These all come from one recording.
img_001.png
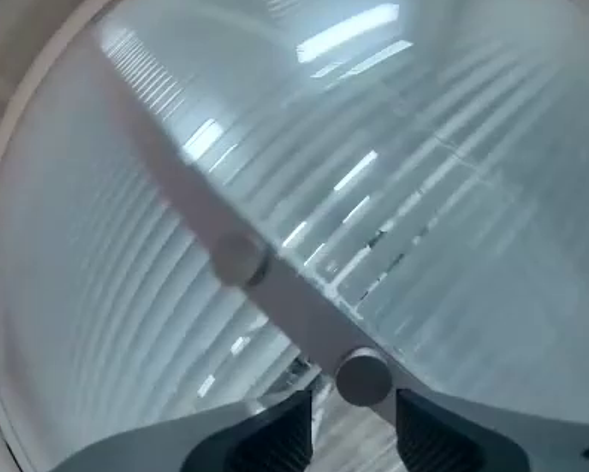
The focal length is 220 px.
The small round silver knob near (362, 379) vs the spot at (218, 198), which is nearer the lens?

The small round silver knob near (362, 379)

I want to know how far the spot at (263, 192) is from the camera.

~15.9 cm

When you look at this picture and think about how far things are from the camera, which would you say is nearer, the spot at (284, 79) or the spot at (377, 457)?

The spot at (377, 457)

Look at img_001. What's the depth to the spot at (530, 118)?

~12.6 cm

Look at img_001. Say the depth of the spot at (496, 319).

~9.7 cm

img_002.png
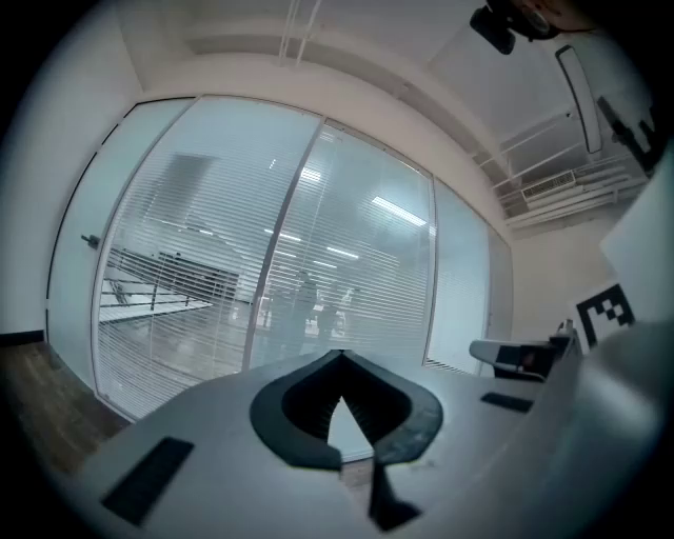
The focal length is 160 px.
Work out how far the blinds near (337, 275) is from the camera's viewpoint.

~83.5 cm

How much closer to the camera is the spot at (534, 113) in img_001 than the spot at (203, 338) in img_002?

43.9 cm

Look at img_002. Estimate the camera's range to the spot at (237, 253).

~67.0 cm

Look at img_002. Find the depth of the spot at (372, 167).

~102.8 cm

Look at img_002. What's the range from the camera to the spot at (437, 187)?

~126.8 cm

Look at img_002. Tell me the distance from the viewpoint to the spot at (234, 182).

~69.8 cm

